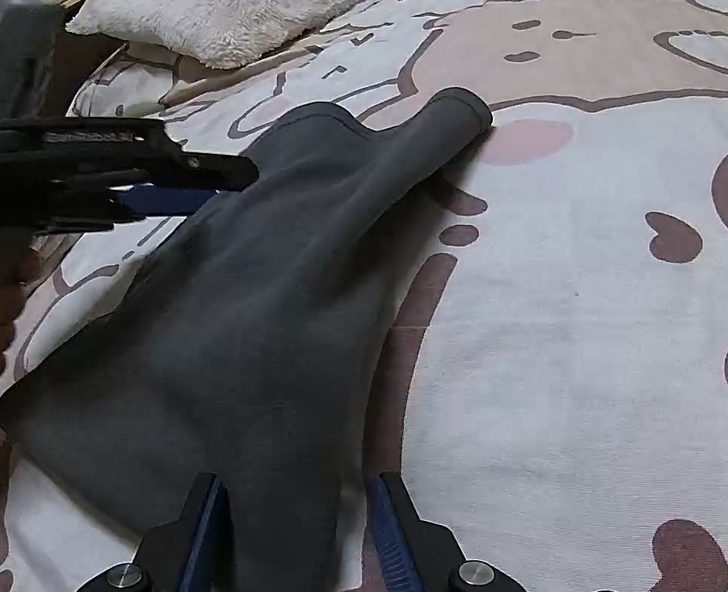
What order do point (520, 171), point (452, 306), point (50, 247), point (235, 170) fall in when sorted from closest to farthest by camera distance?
point (452, 306) < point (520, 171) < point (235, 170) < point (50, 247)

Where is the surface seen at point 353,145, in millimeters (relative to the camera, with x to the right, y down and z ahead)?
(-3, -71, 212)

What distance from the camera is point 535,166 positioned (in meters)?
0.172

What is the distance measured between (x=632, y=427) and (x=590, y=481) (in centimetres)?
1.6

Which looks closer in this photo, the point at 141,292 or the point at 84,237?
the point at 141,292

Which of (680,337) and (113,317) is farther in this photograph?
(113,317)

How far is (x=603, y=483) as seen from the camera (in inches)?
3.28

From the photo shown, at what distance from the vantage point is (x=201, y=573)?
7.7 cm

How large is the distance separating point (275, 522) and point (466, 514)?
44 mm

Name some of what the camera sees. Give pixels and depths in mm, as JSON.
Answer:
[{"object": "sheet", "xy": [634, 319], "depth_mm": 109}, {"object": "white fluffy pillow", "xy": [219, 4], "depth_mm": 540}, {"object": "garment", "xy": [250, 319], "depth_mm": 142}]

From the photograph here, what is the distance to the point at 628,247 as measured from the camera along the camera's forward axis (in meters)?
0.126

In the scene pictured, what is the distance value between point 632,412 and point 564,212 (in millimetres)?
77

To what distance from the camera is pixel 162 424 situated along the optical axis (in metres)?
0.134

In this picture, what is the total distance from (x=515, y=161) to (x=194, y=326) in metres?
0.141

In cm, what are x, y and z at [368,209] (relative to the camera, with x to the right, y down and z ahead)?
(0.2, -3.1, 16.5)

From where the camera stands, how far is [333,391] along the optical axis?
0.397 ft

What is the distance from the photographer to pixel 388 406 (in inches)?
4.73

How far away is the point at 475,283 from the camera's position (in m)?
0.141
